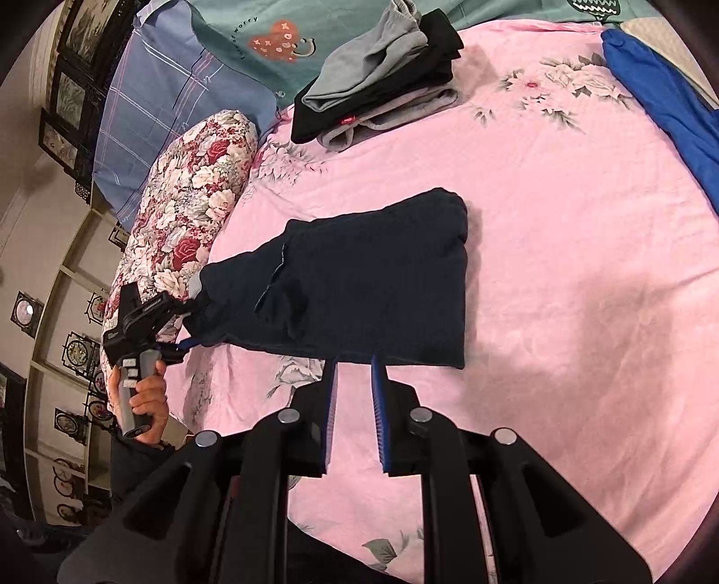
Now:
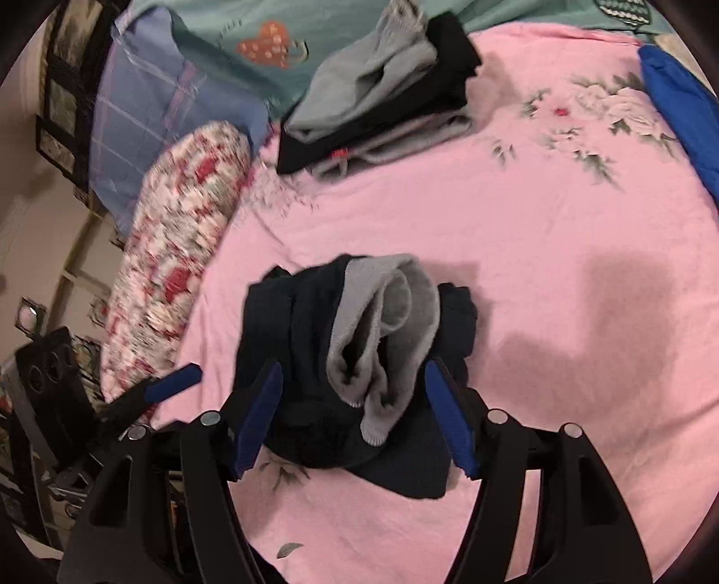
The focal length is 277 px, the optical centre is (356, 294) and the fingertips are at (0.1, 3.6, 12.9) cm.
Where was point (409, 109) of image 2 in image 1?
[407, 81]
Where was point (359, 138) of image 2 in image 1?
[365, 106]
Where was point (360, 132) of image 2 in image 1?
[366, 101]
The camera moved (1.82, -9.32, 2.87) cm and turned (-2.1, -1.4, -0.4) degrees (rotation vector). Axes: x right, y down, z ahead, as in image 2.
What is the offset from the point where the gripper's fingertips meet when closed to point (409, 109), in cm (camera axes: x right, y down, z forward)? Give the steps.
Match in image 1: (407, 81)
Lens distortion: too large to triangulate
Depth by eye ≈ 23.6 cm
Right of the camera ≈ 5.5 cm
Down from the camera ≈ -19.1 cm
From the fingertips = (right, down, depth) − fingertips = (5.5, -19.1, 23.6) − (0.1, 3.6, 12.9) = (5.4, -22.7, 10.7) cm
Would the fingertips close on that exact spot? no
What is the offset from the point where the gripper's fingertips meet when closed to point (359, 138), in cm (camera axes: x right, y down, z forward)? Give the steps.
Match in image 1: (365, 106)
Lens distortion: too large to triangulate
Depth by eye ≈ 28.6 cm
Right of the camera ≈ 0.3 cm
Down from the camera ≈ -18.2 cm
From the fingertips = (right, down, depth) − fingertips = (0.3, -18.2, 28.6) − (0.1, 3.6, 12.9) = (0.2, -21.8, 15.7) cm
Would the fingertips close on that exact spot? no
